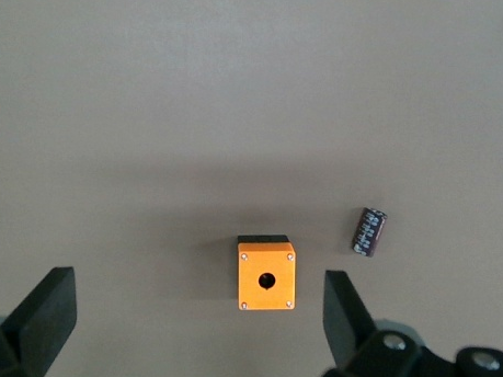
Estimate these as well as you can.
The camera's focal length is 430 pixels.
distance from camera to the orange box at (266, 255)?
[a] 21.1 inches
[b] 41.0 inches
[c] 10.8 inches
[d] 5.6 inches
[a]

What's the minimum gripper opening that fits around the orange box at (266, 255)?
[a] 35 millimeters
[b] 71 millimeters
[b]

